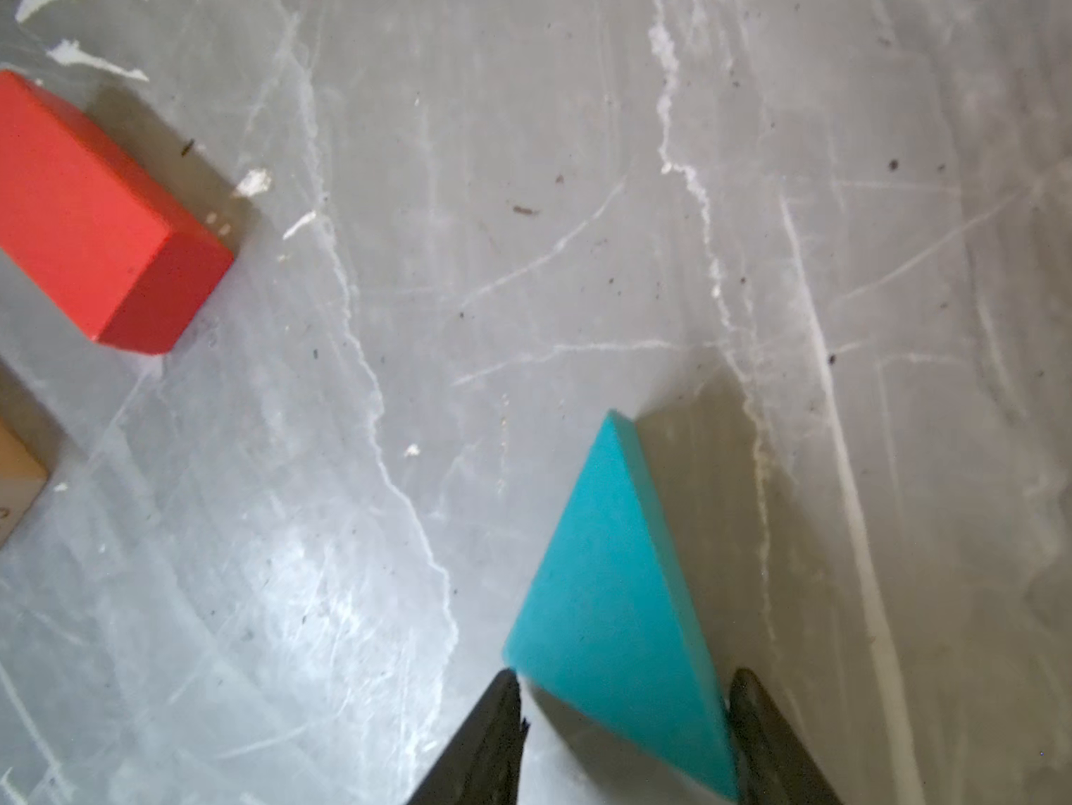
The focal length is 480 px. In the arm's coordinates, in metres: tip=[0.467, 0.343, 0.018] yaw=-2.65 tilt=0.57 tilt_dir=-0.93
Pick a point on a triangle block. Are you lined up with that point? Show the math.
Triangle block: pixel (612, 586)
Going straight down, the gripper lands at: (606, 693)
Error right in the image ≈ 0.002 m
Error up in the image ≈ 0.022 m
Image right, in the arm's axes = (cos(yaw), sin(yaw)) = (cos(-2.65), sin(-2.65)) = (-0.882, -0.472)
Image up, in the arm's axes = (-sin(yaw), cos(yaw)) = (0.472, -0.882)
Move = error right × image right + error up × image up = 0.002 × (-0.882, -0.472) + 0.022 × (0.472, -0.882) = (0.009, -0.020) m
Target = tip + move = (0.467, 0.343) + (0.009, -0.020) = (0.476, 0.323) m
Length of the move = √(0.009² + (-0.020)²) = 0.022 m
Lined up (within 0.02 m)? 0.022 ≥ 0.02, so no
